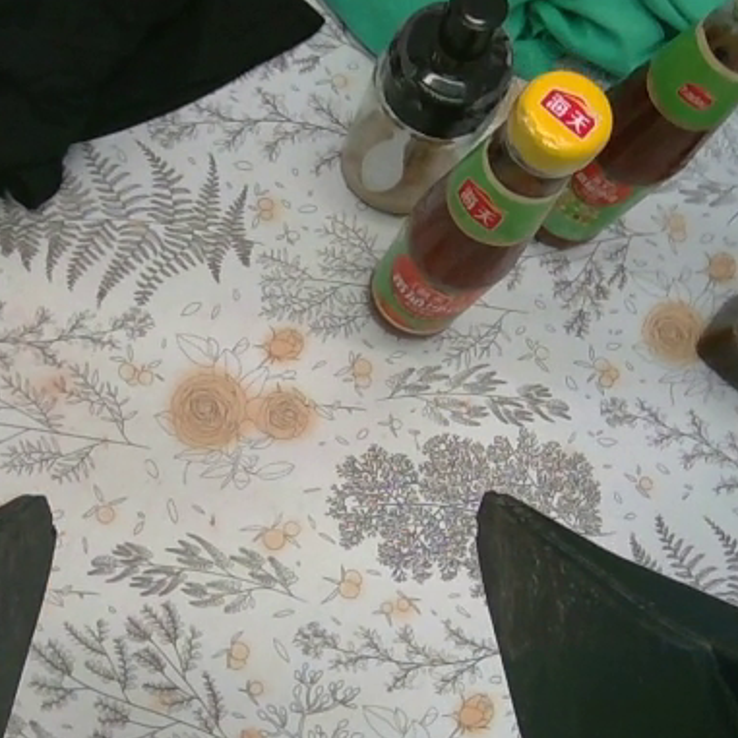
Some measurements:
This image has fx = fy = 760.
Dragging the bottle at (671, 103) to the left in the image: toward the centre or away from the centre? -> toward the centre
Suppose a toss meant for the yellow cap at (560, 124) hit the bottle at (671, 103) instead. Did it go wide to the left or right of the target, as seen by the camera? -> right
